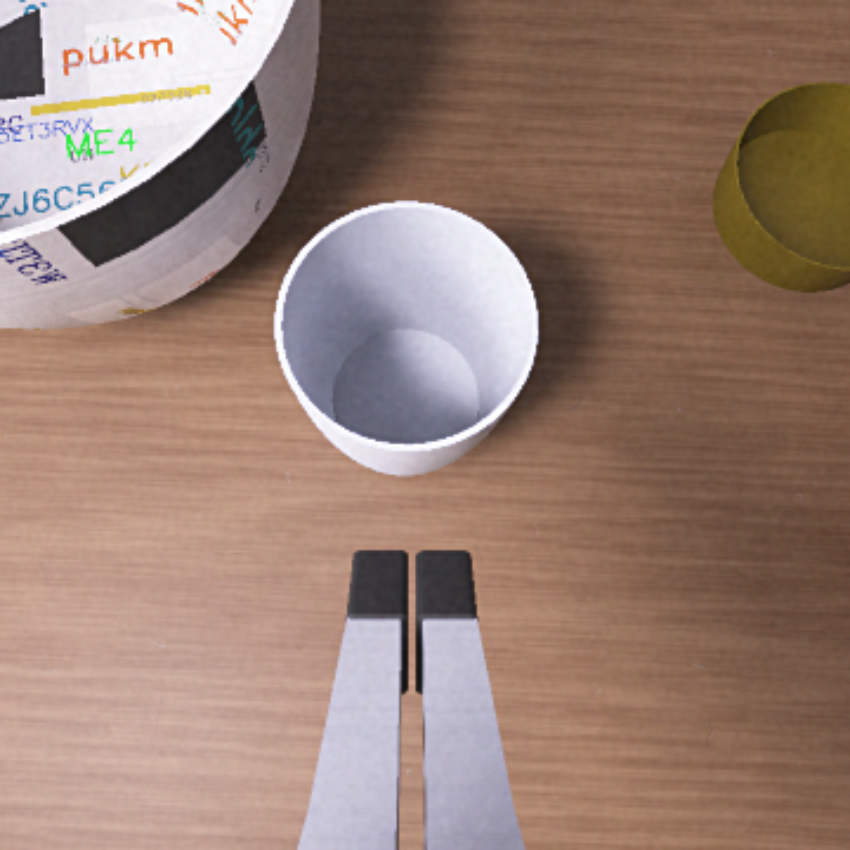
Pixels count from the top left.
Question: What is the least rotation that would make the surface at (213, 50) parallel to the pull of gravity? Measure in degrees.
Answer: 89 degrees

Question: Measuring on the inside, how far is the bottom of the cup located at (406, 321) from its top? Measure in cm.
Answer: 9.7 centimetres

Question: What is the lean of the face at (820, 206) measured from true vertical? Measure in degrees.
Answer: 90 degrees

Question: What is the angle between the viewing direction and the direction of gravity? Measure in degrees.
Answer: 13 degrees

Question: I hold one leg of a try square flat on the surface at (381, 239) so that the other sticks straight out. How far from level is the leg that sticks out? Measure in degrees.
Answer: 1 degree

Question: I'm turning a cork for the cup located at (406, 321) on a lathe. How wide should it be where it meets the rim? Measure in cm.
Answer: 7.9 centimetres

